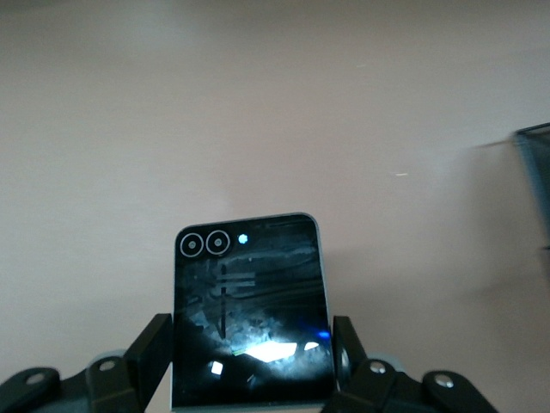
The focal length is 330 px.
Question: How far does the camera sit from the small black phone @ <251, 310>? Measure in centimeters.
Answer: 14.8 centimeters

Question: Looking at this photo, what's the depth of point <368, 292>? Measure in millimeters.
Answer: 343 millimeters

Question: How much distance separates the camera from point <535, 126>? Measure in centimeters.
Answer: 38.3 centimeters

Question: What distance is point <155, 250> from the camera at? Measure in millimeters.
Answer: 334 millimeters

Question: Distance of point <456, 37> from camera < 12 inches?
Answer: no

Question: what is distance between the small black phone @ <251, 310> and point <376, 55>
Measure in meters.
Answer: 0.348 meters

